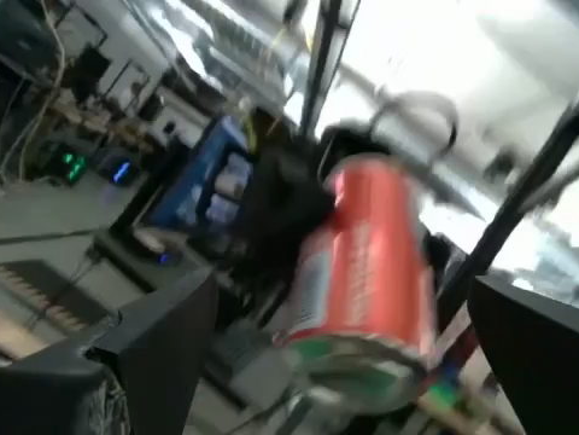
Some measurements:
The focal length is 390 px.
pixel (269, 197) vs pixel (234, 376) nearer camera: pixel (269, 197)
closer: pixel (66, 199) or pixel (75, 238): pixel (75, 238)
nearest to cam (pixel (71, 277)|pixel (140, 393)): pixel (140, 393)
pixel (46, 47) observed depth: 4.17 m
